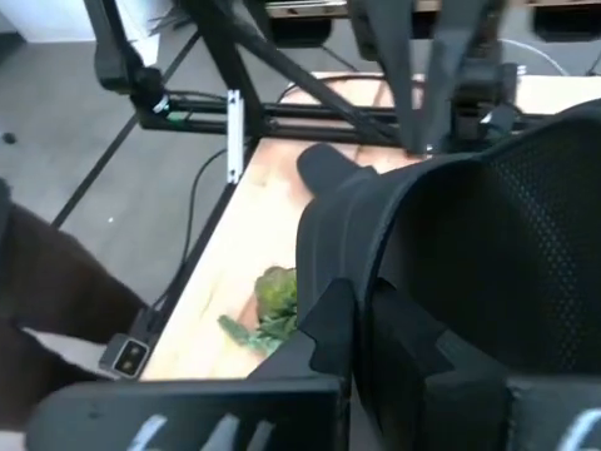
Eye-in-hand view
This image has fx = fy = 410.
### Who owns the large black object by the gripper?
I can't tell from the photo who owns it.

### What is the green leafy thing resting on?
The green leafy thing is on the light-coloured tabletop.

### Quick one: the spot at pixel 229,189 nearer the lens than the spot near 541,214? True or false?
False

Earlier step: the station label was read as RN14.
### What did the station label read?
The station label read RN14.

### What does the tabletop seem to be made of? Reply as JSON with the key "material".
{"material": "wood"}

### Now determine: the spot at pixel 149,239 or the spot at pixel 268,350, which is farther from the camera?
The spot at pixel 149,239 lies farther out.

